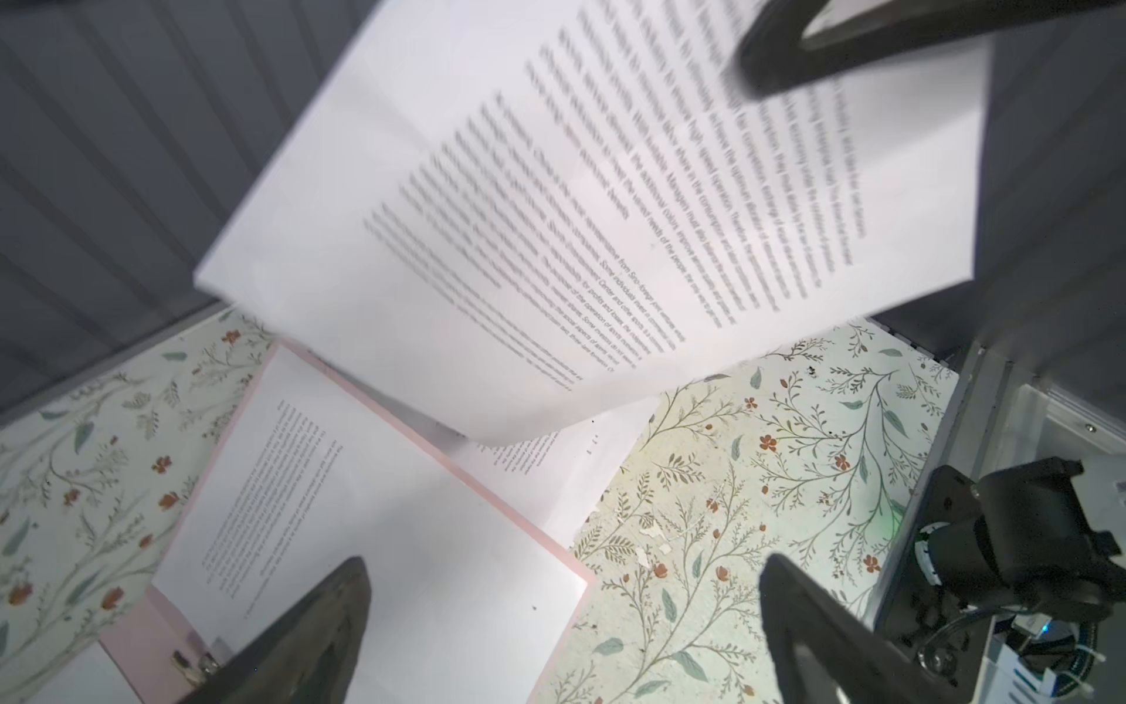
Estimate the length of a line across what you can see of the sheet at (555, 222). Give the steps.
True size ≈ 27.8 cm
Opposite edges: (230, 222), (974, 222)
Apparent size = 974 - 230 = 744 px
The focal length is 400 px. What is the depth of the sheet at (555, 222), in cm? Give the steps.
Distance = focal length * true size / apparent size = 400 * 27.8 / 744 = 14.9 cm
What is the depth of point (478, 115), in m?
0.119
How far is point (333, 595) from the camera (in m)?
0.080
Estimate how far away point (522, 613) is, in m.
0.251
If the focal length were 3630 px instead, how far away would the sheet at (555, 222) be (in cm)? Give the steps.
Distance = focal length * true size / apparent size = 3630 * 27.8 / 744 = 135.6 cm
